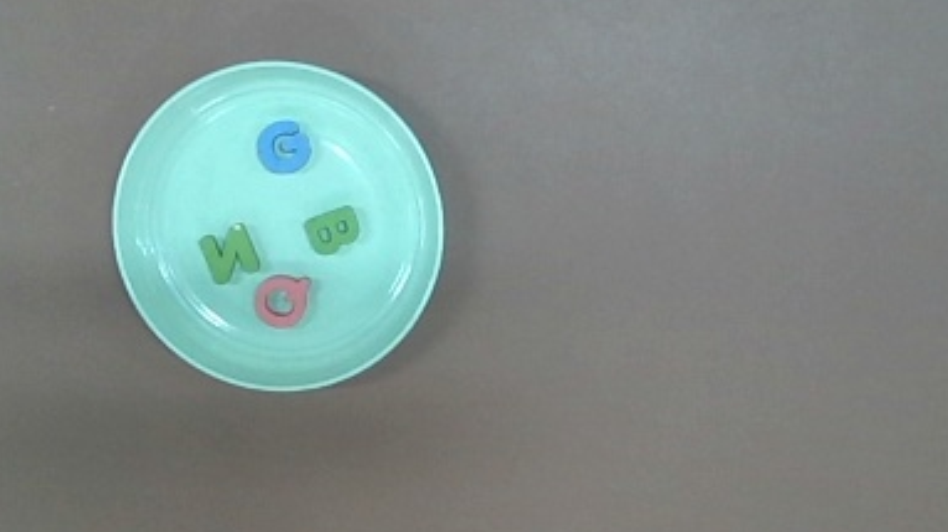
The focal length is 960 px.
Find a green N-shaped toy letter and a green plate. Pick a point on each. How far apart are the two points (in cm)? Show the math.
Green N-shaped toy letter: at (236, 253), depth ~ 59.3 cm
Green plate: at (280, 201), depth ~ 59.2 cm
Gap across the image ~ 4.2 cm
Depth gap = 59.3 - 59.2 = 0.1 cm
Straight-line distance = sqrt(gap across the image**2 + depth gap**2) = sqrt(4.2**2 + 0.1**2) = 4.2 cm
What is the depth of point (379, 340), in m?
0.588
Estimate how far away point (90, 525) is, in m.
0.631
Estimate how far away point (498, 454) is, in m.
0.620
